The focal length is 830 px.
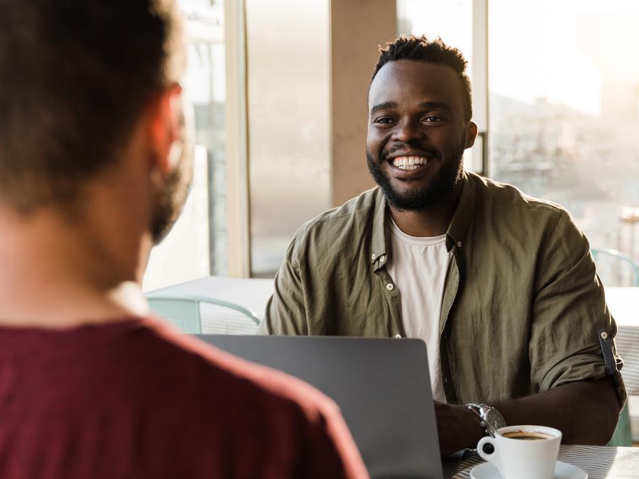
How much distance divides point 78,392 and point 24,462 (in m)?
0.04

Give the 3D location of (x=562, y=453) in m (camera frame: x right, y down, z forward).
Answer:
(0.36, 0.31, 1.20)

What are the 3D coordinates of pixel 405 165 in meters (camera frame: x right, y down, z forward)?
(0.18, -0.15, 1.70)

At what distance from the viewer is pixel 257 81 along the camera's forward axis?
387cm

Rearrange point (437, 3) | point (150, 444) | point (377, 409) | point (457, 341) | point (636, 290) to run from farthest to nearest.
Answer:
point (437, 3), point (636, 290), point (457, 341), point (377, 409), point (150, 444)

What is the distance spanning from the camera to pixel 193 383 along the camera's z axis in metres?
0.42

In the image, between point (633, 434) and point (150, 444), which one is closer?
point (150, 444)

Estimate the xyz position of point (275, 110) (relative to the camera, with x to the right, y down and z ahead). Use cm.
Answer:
(-21, -61, 387)

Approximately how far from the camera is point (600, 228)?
11.4 feet

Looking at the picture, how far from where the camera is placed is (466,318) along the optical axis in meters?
1.58

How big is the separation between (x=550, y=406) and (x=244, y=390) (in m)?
1.02

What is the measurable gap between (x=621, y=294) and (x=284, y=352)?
2191 mm

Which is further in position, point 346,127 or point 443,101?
point 346,127

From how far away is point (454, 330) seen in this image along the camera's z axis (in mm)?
1583

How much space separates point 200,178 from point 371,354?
3022 millimetres

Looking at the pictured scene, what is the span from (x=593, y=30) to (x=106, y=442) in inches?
133

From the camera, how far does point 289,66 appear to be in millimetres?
3836

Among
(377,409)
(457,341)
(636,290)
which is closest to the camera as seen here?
(377,409)

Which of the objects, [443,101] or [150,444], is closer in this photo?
[150,444]

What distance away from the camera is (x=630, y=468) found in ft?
3.69

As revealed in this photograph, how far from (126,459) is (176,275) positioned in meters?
3.45

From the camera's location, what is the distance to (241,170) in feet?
12.8

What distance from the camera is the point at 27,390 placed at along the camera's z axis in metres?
0.41
